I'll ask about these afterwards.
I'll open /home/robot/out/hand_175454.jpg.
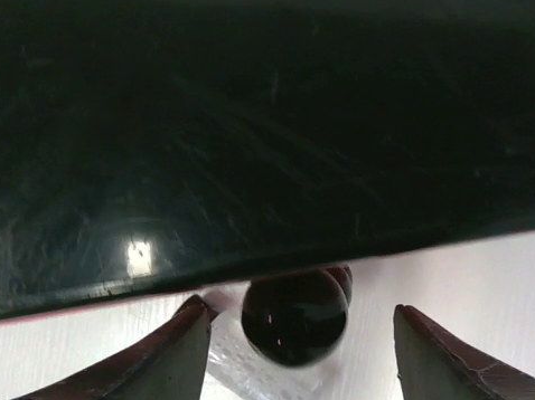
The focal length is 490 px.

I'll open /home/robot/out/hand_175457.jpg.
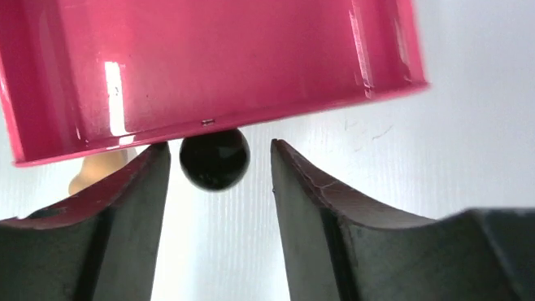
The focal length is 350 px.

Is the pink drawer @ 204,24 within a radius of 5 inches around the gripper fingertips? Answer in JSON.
{"answer": true}

